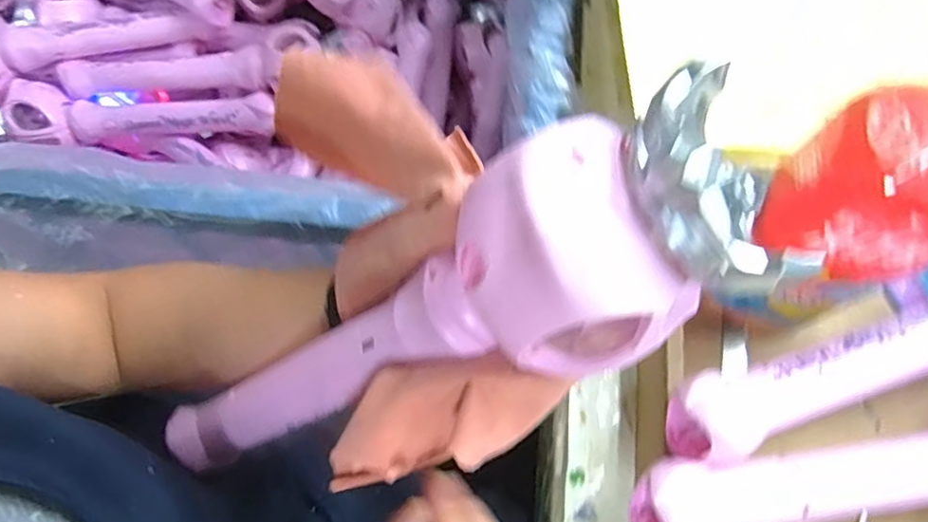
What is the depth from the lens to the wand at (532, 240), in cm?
27.2
